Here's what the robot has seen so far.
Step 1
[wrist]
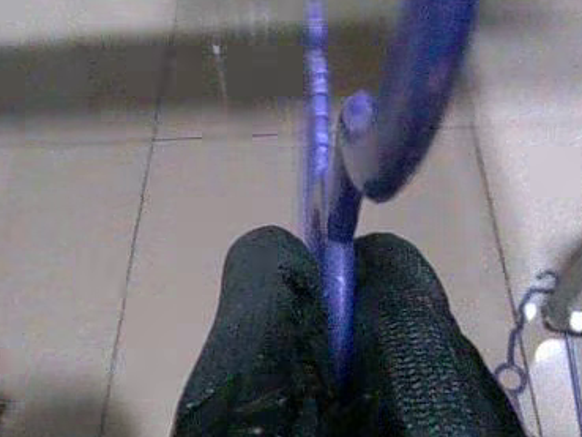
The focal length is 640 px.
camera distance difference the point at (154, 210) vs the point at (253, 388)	36.0 inches
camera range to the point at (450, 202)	37.2 inches
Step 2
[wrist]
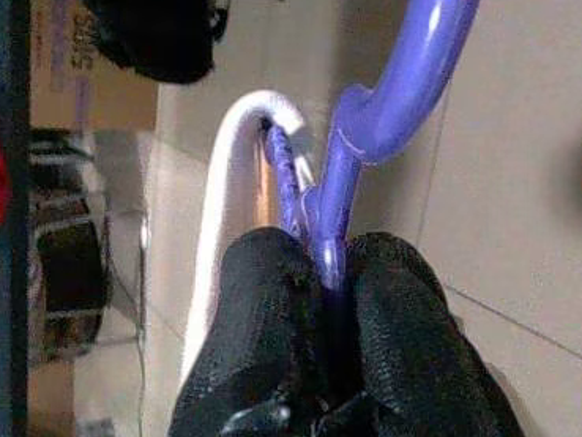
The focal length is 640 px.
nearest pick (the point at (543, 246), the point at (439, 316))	the point at (439, 316)
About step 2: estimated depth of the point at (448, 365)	2.6 inches
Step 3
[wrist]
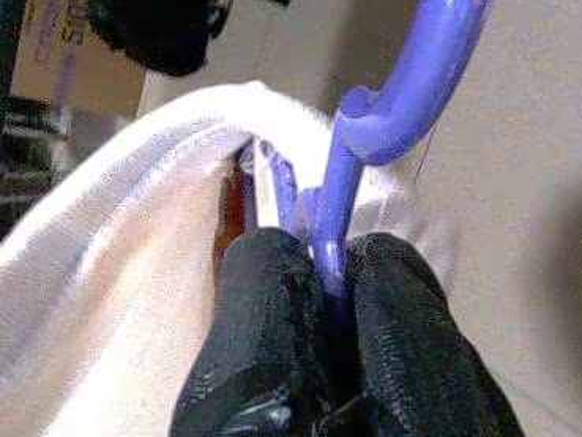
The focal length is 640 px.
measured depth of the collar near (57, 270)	5.2 inches
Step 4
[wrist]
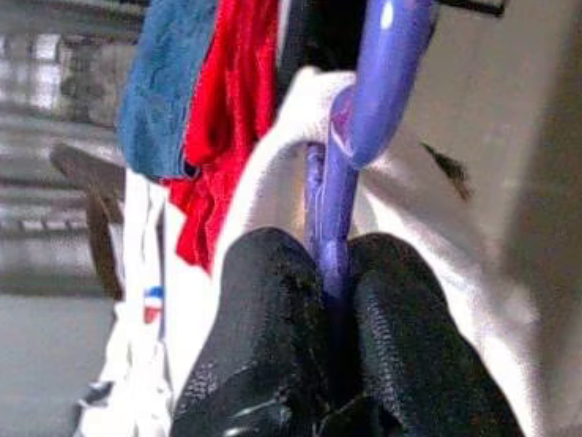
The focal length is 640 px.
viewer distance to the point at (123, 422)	34.1 inches
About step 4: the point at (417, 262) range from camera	3.4 inches
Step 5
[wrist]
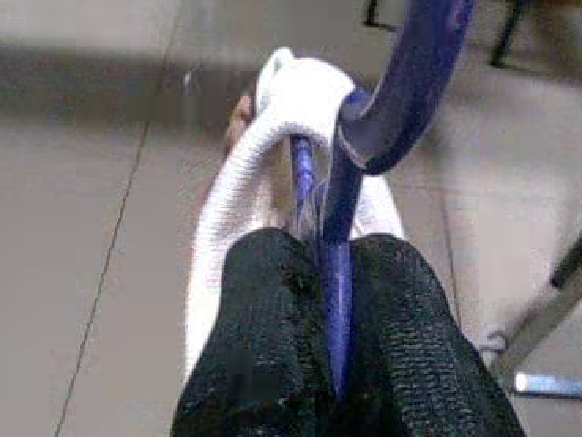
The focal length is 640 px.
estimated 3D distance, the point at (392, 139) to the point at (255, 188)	2.6 inches
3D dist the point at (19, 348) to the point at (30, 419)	4.0 inches
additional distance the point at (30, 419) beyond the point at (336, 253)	28.7 inches
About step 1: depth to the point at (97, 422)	31.9 inches
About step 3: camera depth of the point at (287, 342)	2.6 inches
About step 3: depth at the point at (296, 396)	2.4 inches
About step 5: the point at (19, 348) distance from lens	34.0 inches
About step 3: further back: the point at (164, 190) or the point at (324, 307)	the point at (164, 190)
